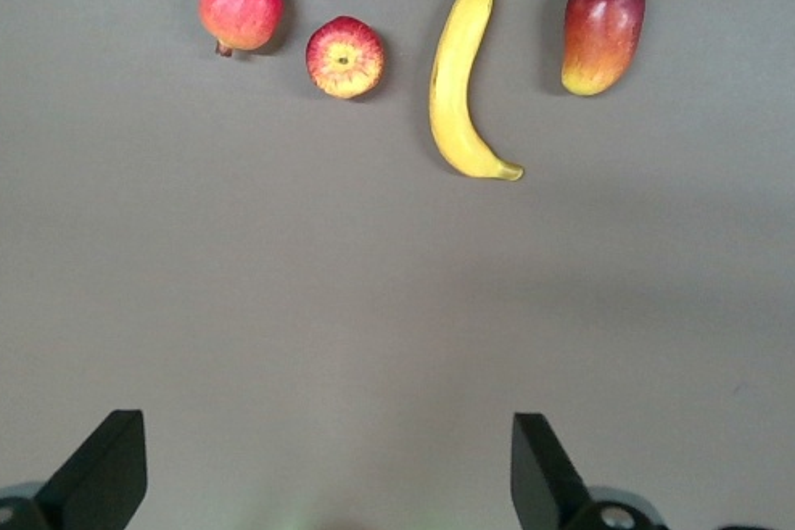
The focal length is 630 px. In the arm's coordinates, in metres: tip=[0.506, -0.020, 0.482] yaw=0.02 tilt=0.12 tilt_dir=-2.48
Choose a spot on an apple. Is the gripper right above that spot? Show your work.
Apple: at (346, 49)
Going straight down, the gripper lands at: (404, 193)
Gap right in the picture ≈ -0.048 m
Gap up in the picture ≈ 0.140 m
Picture right, in the arm's axes = (cos(yaw), sin(yaw)) = (cos(0.02), sin(0.02)) = (1.000, 0.020)
Picture up, in the arm's axes = (-sin(yaw), cos(yaw)) = (-0.020, 1.000)
Move = gap right · picture right + gap up · picture up = -0.048 · (1.000, 0.020) + 0.140 · (-0.020, 1.000) = (-0.051, 0.139) m
Target = tip + move = (0.506, -0.020) + (-0.051, 0.139) = (0.455, 0.119) m
Distance to move = √((-0.051)² + 0.139²) = 0.148 m
Lined up (within 0.02 m)? 0.148 ≥ 0.02, so no
